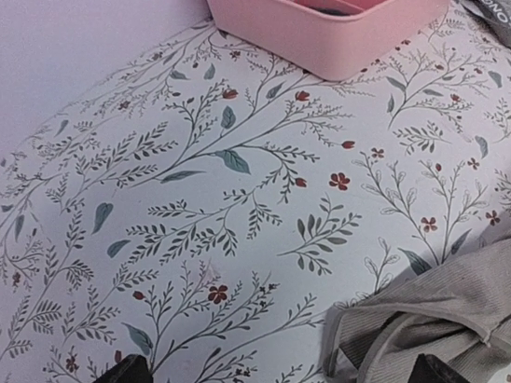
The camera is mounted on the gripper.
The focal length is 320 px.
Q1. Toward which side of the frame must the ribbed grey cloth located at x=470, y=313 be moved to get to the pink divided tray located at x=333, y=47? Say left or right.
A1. left

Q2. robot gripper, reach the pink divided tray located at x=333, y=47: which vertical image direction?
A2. up

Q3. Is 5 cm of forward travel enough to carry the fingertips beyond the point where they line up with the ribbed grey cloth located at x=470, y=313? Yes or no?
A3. No

